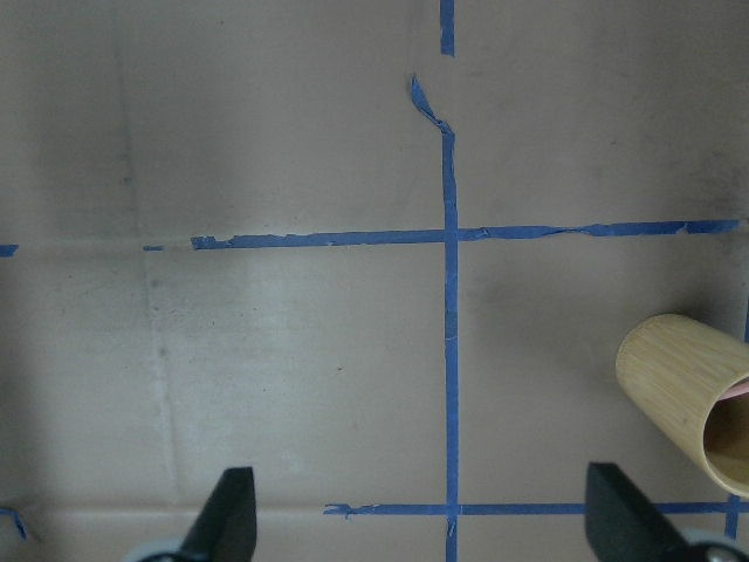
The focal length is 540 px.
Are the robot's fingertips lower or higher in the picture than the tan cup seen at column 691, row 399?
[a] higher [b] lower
b
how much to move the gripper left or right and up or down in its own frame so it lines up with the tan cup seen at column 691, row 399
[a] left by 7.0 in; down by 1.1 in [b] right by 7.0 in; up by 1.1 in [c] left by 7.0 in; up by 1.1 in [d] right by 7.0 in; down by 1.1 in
d
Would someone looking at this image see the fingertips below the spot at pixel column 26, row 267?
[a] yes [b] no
a
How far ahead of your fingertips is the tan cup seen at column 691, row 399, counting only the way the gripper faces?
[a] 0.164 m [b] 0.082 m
a
